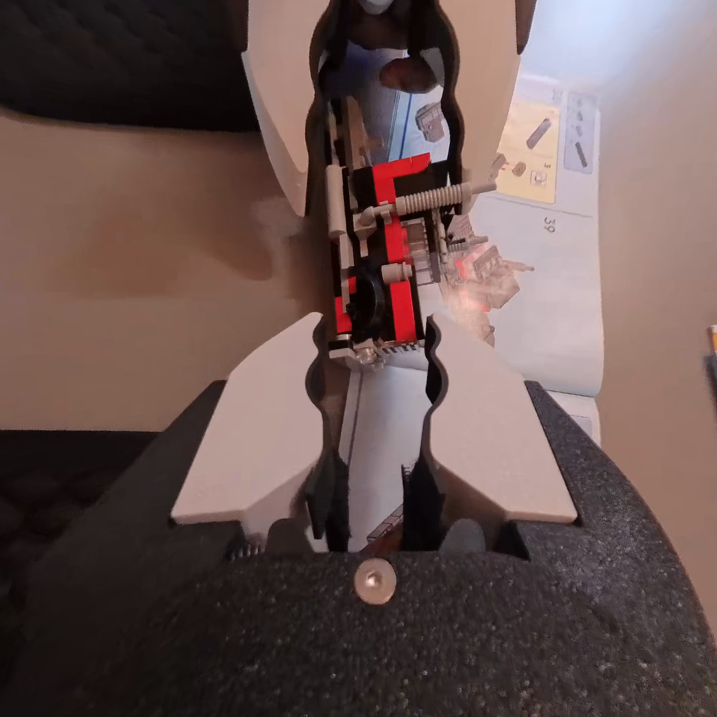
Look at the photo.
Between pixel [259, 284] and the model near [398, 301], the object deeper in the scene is pixel [259, 284].
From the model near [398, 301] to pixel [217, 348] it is 3.6 in.
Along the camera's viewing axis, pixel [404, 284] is 5.3 in out.
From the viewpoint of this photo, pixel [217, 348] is 6.7 in away.
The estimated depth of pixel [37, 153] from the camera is 7.1 in.
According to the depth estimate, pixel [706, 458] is 6.8 in from the camera.
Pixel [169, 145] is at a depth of 7.3 in.
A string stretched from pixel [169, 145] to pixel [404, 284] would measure 6.0 in.
